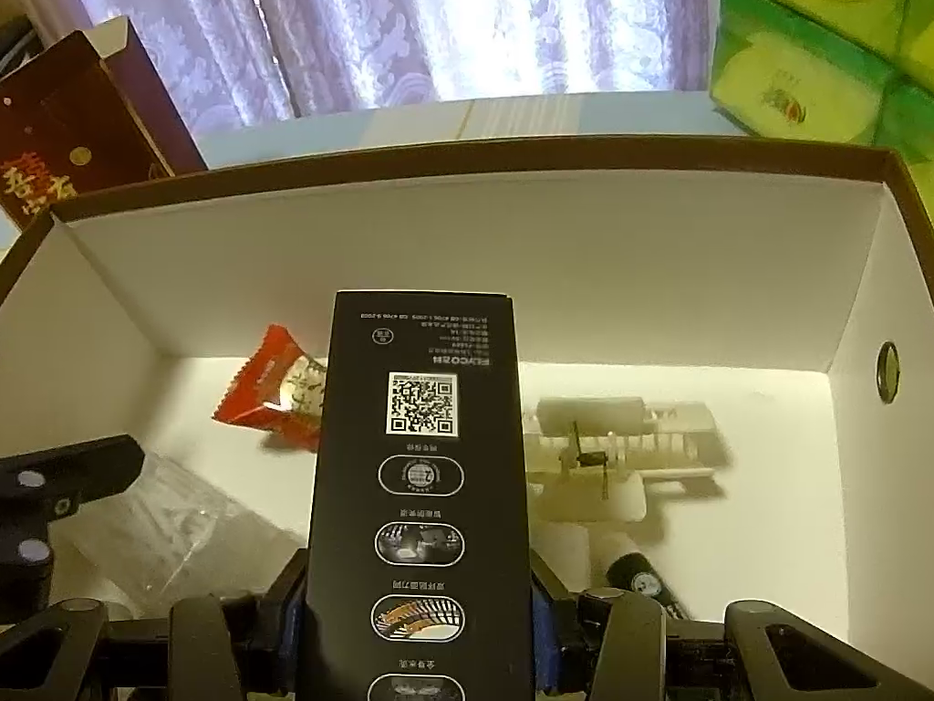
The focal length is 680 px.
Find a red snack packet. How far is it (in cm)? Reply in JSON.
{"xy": [276, 392], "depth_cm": 27.7}
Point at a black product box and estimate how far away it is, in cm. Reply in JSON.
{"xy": [418, 594], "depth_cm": 11.2}
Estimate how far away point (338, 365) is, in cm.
13.8
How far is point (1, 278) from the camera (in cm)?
25.1
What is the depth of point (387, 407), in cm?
13.3
